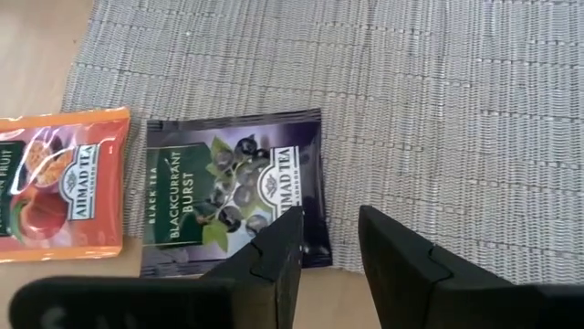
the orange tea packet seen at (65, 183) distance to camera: 13.2 cm
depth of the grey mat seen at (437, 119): 13.1 cm
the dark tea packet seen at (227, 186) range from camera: 12.8 cm
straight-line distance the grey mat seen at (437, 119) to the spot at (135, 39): 15.1 cm
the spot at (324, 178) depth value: 12.9 cm
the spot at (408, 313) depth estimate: 6.9 cm
